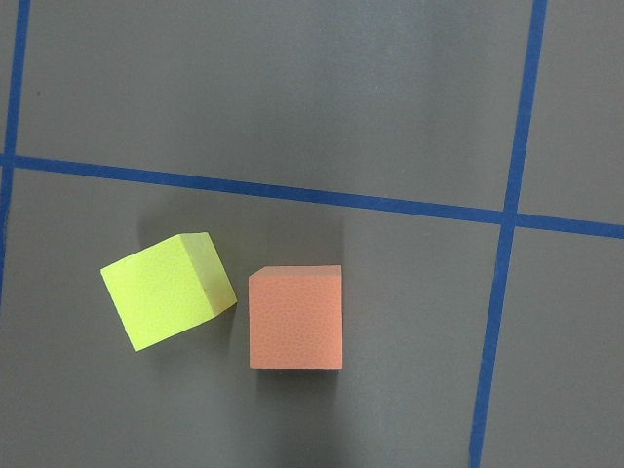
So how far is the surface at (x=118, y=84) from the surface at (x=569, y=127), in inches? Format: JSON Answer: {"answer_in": 14}
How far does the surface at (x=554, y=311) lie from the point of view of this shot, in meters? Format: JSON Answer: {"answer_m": 0.34}
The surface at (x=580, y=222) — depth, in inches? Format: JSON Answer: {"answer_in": 13}
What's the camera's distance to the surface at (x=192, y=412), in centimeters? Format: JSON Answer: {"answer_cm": 36}
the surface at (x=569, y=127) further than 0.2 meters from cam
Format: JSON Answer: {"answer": true}
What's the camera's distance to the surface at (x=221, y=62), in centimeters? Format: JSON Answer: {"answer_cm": 35}
